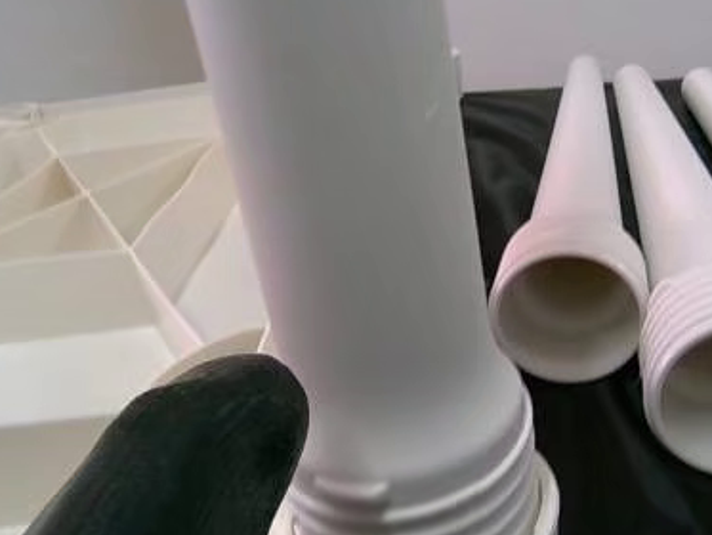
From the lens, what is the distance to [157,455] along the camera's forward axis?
0.070 meters

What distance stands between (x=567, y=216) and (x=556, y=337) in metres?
0.042

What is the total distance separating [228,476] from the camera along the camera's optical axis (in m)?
0.076

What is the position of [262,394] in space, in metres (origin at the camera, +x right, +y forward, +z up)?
(-0.010, 0.089, -0.015)

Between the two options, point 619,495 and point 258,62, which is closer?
point 258,62

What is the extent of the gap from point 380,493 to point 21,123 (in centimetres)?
48.3

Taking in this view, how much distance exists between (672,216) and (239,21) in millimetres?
215

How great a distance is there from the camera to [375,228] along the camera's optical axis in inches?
4.57

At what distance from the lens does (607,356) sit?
25.3 centimetres

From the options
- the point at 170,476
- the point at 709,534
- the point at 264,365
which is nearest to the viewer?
the point at 170,476

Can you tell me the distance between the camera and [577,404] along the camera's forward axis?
0.240m

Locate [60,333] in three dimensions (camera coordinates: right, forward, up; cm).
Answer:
(-11.8, 32.7, -2.7)

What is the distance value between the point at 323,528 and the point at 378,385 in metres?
0.032

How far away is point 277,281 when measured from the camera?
0.414 feet

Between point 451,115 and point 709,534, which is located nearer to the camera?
point 451,115

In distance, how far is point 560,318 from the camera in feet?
0.887

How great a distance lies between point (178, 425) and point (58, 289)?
271 mm

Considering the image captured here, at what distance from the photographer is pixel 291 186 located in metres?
0.116

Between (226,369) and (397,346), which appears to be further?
(397,346)

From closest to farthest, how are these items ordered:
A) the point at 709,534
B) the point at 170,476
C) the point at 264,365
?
the point at 170,476
the point at 264,365
the point at 709,534

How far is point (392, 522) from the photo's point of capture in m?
0.130

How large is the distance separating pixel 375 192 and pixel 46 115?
1.614ft

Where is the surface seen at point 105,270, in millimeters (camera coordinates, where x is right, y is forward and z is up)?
(-99, 323, -2)
